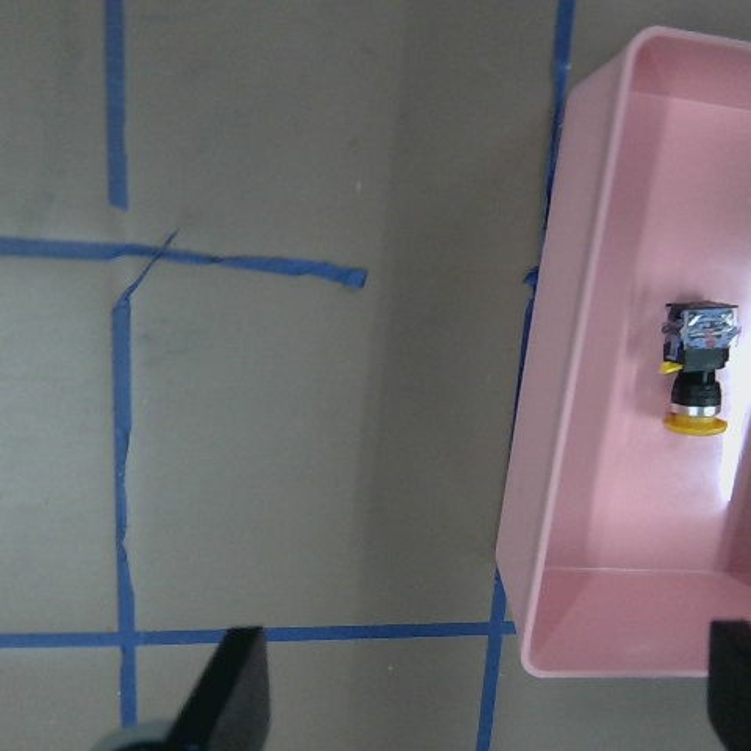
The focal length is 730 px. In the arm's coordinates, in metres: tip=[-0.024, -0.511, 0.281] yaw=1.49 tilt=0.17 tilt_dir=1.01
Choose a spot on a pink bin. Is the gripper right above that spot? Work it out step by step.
Pink bin: at (750, 176)
Where the gripper would land: (378, 385)
Offset right in the picture: about 0.224 m
Offset up in the picture: about 0.118 m
Picture right, in the arm's axes = (cos(yaw), sin(yaw)) = (cos(1.49), sin(1.49)) = (0.081, 0.997)
Picture up, in the arm's axes = (-sin(yaw), cos(yaw)) = (-0.997, 0.081)
Move = offset right * picture right + offset up * picture up = 0.224 * (0.081, 0.997) + 0.118 * (-0.997, 0.081) = (-0.100, 0.233) m
Target = tip + move = (-0.024, -0.511) + (-0.100, 0.233) = (-0.124, -0.278) m
Length of the move = sqrt((-0.100)^2 + 0.233^2) = 0.254 m
Lined up (within 0.02 m)? 0.254 >= 0.02, so no
